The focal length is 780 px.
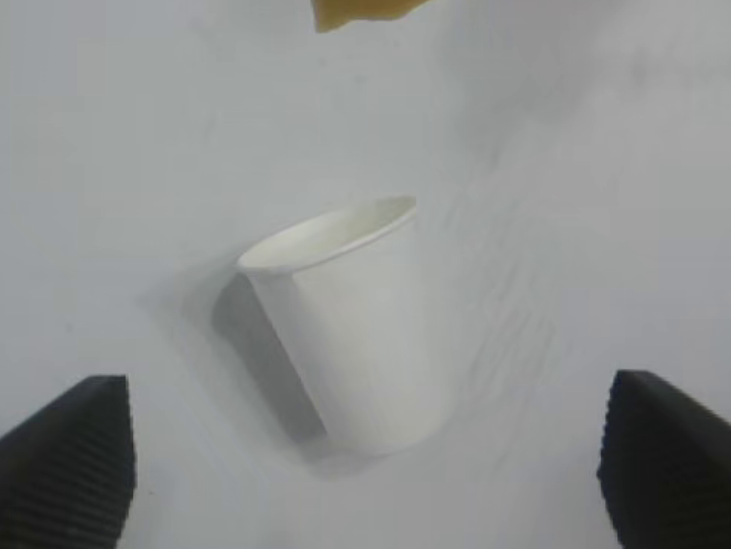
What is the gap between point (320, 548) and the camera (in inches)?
14.80

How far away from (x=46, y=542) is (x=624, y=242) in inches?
12.24

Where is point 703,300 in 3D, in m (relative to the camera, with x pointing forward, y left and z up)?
(0.361, -0.156, -0.012)

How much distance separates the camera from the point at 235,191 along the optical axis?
0.36m

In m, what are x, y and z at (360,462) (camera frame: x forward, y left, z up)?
(0.372, 0.002, -0.088)

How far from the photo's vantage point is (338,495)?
0.37 metres

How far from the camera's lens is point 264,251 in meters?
0.34

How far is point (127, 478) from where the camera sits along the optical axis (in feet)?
0.40

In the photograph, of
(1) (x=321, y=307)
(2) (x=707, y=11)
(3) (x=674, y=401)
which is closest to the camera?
(3) (x=674, y=401)

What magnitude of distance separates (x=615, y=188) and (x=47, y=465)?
1.016ft

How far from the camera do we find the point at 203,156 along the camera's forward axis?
35.7 centimetres

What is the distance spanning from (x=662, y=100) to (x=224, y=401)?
245 mm

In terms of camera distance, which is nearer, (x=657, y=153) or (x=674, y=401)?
(x=674, y=401)

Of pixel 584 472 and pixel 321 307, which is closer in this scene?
pixel 321 307

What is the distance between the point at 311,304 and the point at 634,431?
19.0 cm

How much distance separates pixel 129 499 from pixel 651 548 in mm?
77

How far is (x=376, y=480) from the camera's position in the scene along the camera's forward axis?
1.222ft

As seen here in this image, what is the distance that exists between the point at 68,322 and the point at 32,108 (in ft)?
0.33

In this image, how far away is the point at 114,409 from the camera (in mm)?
114

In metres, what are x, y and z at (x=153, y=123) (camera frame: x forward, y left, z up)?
(0.356, 0.097, 0.069)

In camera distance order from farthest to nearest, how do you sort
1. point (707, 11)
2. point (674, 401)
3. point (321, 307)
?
point (707, 11) > point (321, 307) > point (674, 401)

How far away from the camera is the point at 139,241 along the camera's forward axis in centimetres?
36.3
